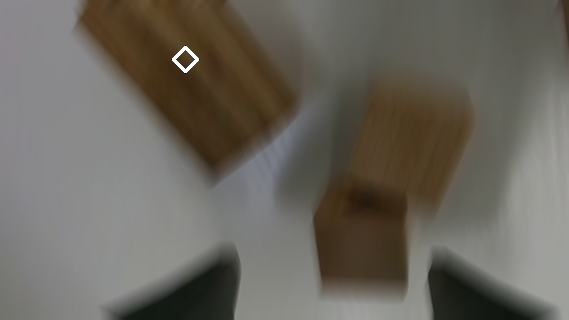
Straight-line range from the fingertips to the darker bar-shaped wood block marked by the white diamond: 0.081 m.
